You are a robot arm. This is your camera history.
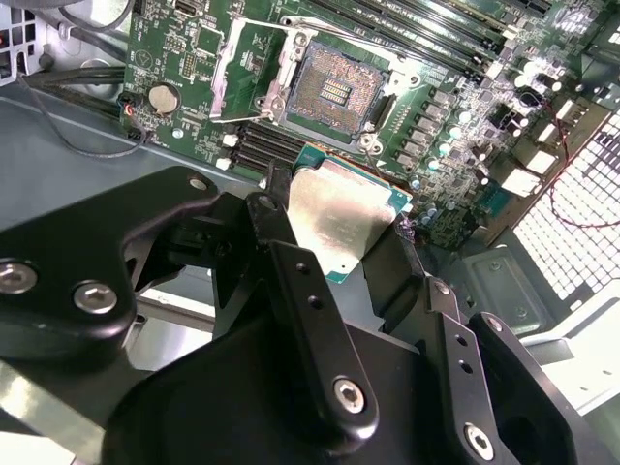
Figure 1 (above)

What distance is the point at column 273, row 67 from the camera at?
26.5 cm.
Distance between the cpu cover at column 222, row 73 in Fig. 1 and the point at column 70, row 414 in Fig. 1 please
19.3 cm.
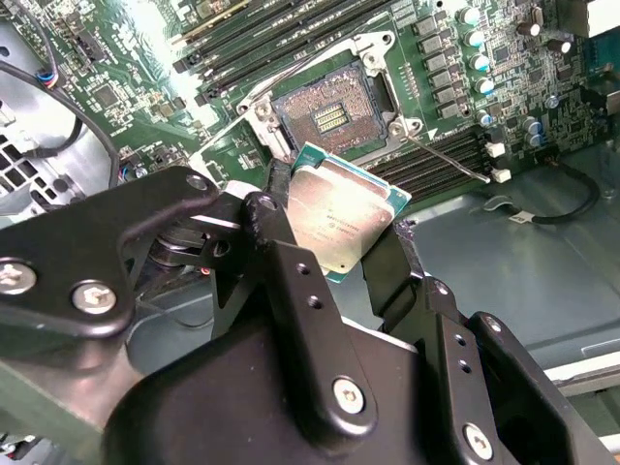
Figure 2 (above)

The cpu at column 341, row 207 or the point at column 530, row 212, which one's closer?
The cpu at column 341, row 207.
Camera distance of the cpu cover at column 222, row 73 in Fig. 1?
21.1 cm.
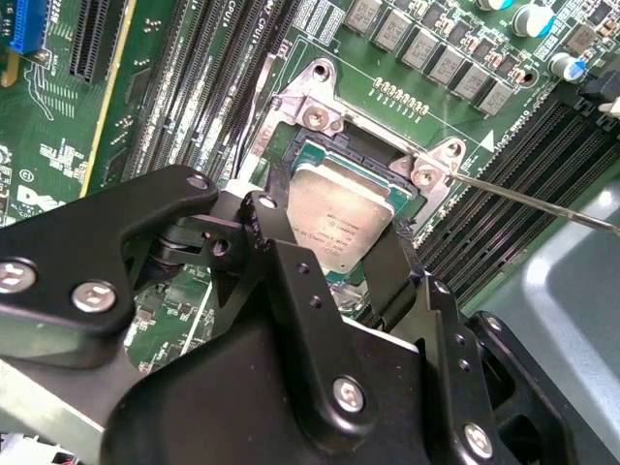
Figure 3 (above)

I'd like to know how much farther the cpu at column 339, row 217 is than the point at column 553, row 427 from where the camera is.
5.9 cm.
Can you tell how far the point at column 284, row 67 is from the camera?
12.5 cm.
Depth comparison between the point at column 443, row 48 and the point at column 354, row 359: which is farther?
The point at column 443, row 48.
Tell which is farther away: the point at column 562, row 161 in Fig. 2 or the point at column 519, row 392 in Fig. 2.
The point at column 562, row 161 in Fig. 2.
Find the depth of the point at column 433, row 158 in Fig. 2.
25.7 cm.
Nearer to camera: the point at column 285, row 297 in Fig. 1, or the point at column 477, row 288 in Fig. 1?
The point at column 285, row 297 in Fig. 1.
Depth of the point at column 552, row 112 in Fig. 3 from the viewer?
13.0 cm.
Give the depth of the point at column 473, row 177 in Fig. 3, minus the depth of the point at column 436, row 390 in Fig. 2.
6.8 cm.
